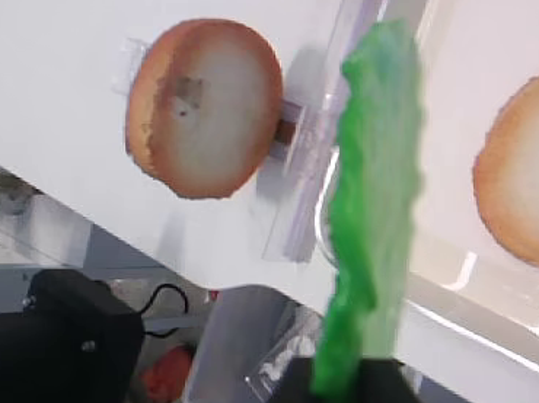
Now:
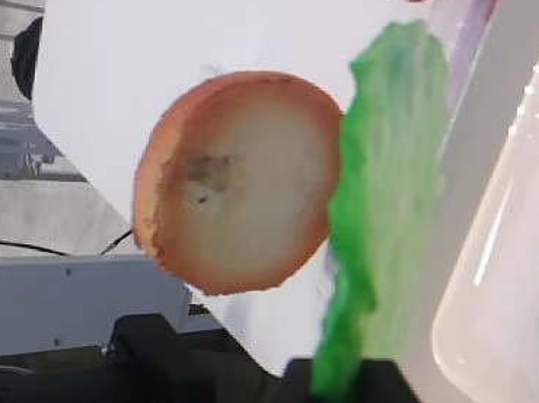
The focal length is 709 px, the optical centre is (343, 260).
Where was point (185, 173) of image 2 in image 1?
[173, 89]
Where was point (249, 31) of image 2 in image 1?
[172, 7]
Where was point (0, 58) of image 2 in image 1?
out of view
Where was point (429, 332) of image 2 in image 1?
hidden
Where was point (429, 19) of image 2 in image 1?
out of view
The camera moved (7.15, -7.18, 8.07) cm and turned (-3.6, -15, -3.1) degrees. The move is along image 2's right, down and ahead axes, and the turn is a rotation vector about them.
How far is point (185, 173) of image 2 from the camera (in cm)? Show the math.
In image 1: (173, 89)
Lens distortion: small
With the camera's turn undone = (173, 89) rotated by (3.6, 15, 3.1) degrees = (371, 42)
Disparity in x = 371 − 185 = 186 px
Pixels from centre = 371 − 343 = 28 px
Depth = (focal length × move right − pixels from centre × move ahead) / disparity = (709 × 7.15 − 28 × 8.07) / 186 = (5069.35 − 225.96) / 186 = 4843.39 / 186 = 26.0 cm
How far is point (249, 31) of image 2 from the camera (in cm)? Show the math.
In image 1: (172, 7)
Lens distortion: small
With the camera's turn undone = (172, 7) rotated by (3.6, 15, 3.1) degrees = (374, -41)
Disparity in x = 374 − 249 = 125 px
Pixels from centre = 374 − 343 = 31 px
Depth = (focal length × move right − pixels from centre × move ahead) / disparity = (709 × 7.15 − 31 × 8.07) / 125 = (5069.35 − 250.17) / 125 = 4819.18 / 125 = 38.6 cm
